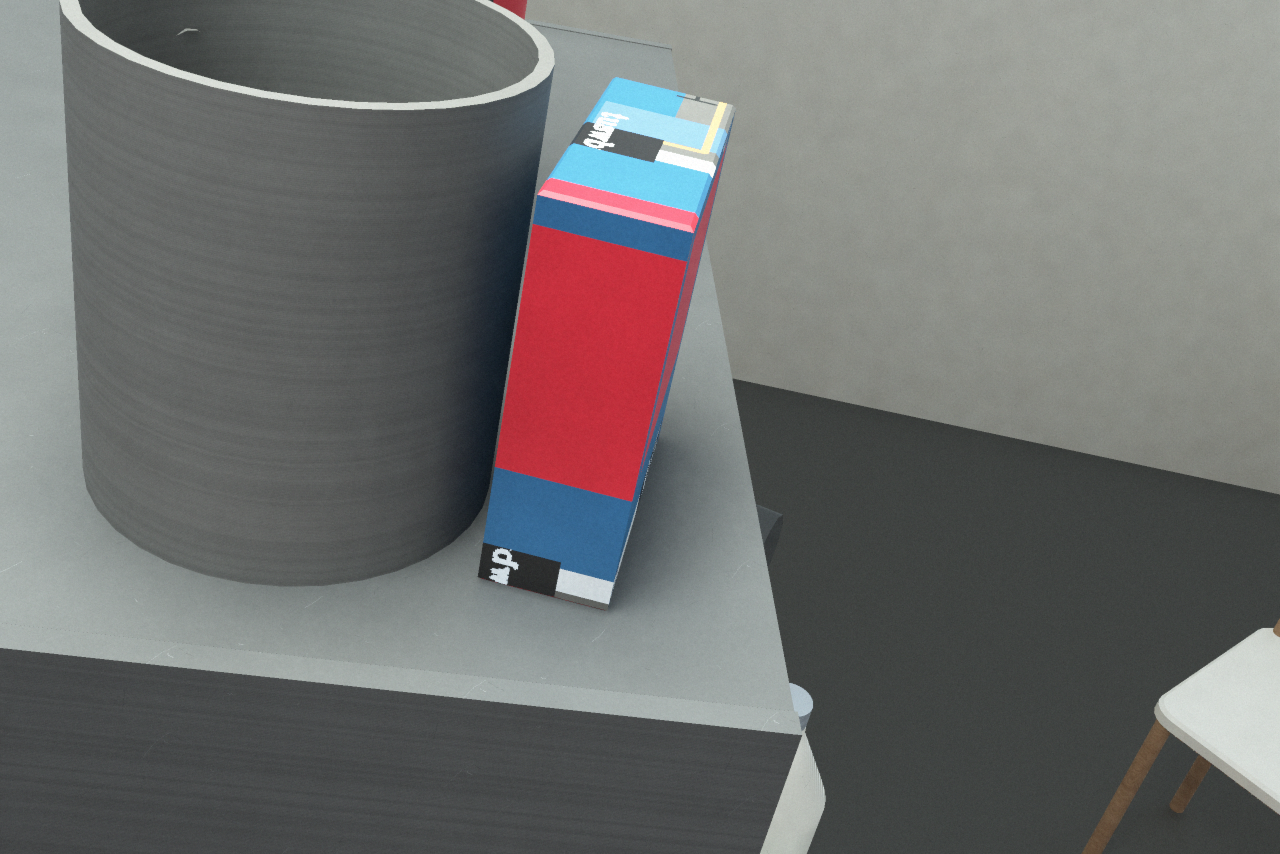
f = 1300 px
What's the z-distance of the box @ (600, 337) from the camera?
Approximately 23.5 cm.
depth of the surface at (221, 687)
Approximately 23.6 cm.
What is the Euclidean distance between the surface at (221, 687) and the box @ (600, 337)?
Approximately 9.4 cm.
